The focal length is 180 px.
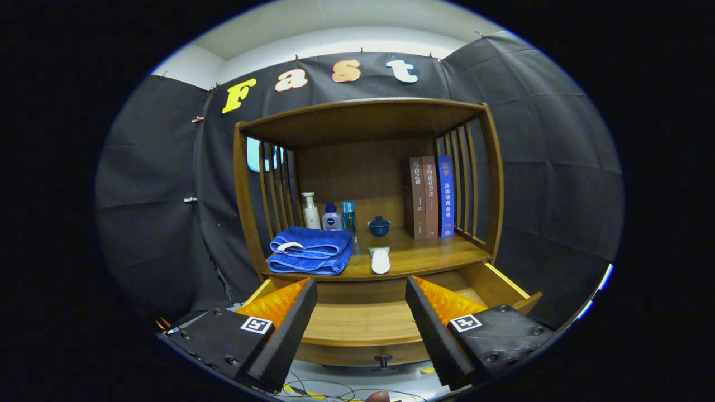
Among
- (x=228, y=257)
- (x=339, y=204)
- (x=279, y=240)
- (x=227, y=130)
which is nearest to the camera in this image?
(x=279, y=240)

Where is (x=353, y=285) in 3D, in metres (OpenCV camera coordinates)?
(-0.023, 0.240, 0.458)

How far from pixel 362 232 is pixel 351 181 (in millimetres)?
210

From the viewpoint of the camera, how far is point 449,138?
19.39 inches

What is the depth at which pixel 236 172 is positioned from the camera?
0.981 ft

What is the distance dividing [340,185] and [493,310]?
2.047 ft

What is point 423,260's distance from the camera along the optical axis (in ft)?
1.237

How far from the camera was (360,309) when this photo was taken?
35.7cm

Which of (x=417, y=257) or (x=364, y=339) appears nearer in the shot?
(x=364, y=339)

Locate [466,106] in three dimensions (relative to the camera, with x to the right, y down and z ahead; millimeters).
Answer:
(213, -240, 271)

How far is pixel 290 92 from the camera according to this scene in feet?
2.814

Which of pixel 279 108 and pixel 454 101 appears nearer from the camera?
pixel 454 101

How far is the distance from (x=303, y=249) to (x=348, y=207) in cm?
20.3

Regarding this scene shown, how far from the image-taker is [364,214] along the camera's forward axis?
0.666 meters

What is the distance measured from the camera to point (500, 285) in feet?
0.841

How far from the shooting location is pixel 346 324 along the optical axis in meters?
0.309

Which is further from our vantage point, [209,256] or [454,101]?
[209,256]

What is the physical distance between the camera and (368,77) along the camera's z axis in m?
0.847

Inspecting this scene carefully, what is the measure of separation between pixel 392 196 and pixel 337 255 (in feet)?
1.176

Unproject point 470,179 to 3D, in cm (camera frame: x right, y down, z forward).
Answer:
(30.0, -9.2, 43.6)

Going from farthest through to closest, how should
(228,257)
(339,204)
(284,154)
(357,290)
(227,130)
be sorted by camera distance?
(228,257), (227,130), (339,204), (284,154), (357,290)

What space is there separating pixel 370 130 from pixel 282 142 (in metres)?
0.259

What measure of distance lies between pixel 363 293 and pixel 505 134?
99.2 centimetres
